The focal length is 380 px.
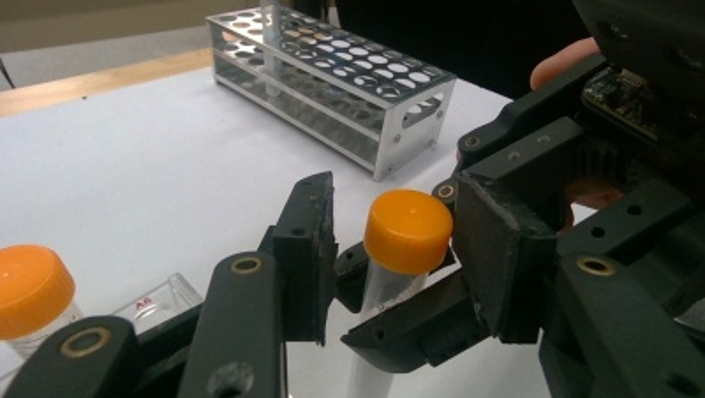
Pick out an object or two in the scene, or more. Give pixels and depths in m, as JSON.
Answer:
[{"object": "cap", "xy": [408, 229], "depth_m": 0.091}]

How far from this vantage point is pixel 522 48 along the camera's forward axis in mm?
1015

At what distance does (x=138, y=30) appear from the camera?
1431 mm

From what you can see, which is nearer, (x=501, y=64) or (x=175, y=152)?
(x=175, y=152)

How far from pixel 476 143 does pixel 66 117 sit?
39.0 centimetres

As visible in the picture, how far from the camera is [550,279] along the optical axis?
0.226ft

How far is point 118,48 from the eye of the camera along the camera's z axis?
213.4 cm

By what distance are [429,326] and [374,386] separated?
51mm

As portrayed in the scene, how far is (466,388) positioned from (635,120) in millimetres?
162

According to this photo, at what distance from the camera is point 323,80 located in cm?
34.2

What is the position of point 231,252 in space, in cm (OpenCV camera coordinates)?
(-8.1, 3.6, 25.8)

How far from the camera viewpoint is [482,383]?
0.676 ft

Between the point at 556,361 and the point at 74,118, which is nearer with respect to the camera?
the point at 556,361

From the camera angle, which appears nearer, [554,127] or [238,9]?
[554,127]

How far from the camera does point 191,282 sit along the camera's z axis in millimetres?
236

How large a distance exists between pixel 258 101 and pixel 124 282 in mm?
231

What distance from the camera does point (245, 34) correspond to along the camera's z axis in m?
0.376

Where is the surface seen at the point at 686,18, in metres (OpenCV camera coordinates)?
(0.061, -0.033, 0.069)
